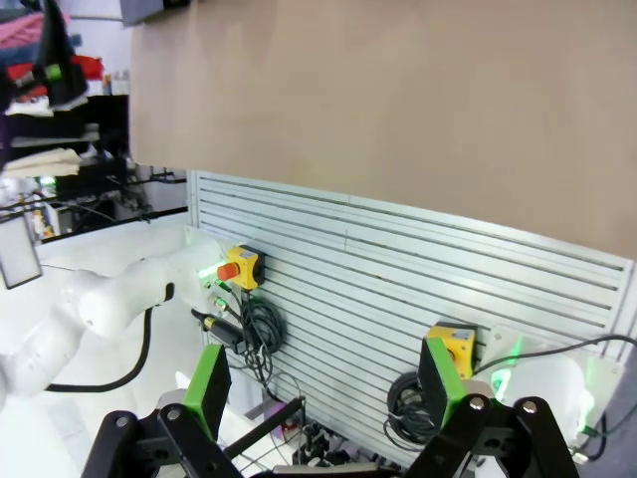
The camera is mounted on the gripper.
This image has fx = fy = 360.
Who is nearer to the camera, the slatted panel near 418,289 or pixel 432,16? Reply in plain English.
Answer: For the slatted panel near 418,289 versus pixel 432,16, closer to the camera is pixel 432,16.
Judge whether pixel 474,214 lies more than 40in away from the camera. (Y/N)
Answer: N.
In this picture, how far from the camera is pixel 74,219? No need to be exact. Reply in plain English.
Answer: In camera coordinates, pixel 74,219 has a depth of 283cm.
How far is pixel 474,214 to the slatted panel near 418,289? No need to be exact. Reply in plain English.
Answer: As the crow flies, pixel 474,214 to the slatted panel near 418,289 is 25cm.
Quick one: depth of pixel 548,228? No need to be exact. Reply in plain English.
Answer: The range from the camera to pixel 548,228 is 33cm.
